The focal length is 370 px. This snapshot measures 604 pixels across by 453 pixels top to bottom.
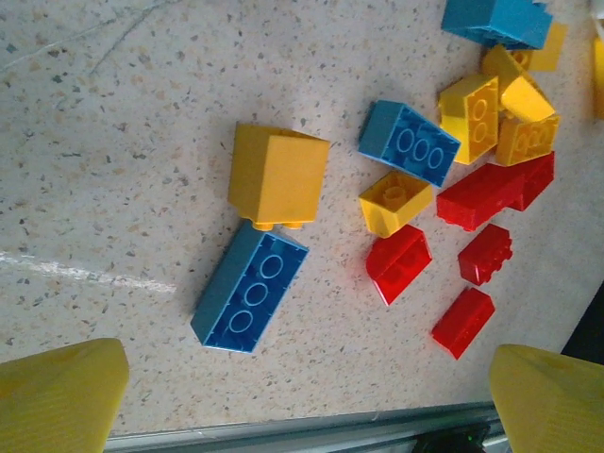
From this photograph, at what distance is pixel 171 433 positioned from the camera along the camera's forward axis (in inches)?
8.86

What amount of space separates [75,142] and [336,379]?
24.5 centimetres

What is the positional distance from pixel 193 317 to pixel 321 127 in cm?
11.9

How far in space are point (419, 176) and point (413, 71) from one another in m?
0.063

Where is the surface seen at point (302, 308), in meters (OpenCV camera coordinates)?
(0.000, 0.053, 0.239)

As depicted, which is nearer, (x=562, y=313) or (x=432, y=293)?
(x=432, y=293)

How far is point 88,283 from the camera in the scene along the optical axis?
0.158 m

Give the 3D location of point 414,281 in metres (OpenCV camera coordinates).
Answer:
(0.093, 0.046, 0.303)

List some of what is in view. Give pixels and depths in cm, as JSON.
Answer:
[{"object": "yellow brick", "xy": [276, 176], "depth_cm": 15.4}, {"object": "long blue brick", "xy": [250, 298], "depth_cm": 18.8}]

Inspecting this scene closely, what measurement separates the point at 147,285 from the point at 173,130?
0.074m

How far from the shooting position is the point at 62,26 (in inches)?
4.86

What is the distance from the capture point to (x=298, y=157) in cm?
15.7

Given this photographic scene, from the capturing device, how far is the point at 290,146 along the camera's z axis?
0.502 feet

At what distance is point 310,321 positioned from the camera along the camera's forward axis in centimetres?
24.8

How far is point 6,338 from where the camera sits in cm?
14.8

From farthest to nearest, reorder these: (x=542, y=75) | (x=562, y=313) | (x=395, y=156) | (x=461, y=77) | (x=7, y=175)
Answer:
(x=562, y=313) > (x=542, y=75) > (x=461, y=77) > (x=395, y=156) > (x=7, y=175)

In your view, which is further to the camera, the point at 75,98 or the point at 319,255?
the point at 319,255

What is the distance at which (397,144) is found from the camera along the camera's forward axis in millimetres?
202
